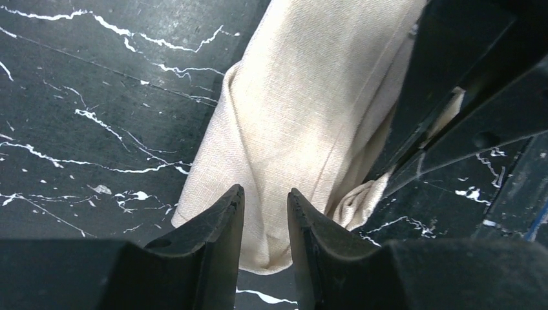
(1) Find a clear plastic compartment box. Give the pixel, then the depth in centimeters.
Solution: Not in this picture
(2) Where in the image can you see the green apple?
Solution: Not in the image
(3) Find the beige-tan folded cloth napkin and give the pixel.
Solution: (x=303, y=110)
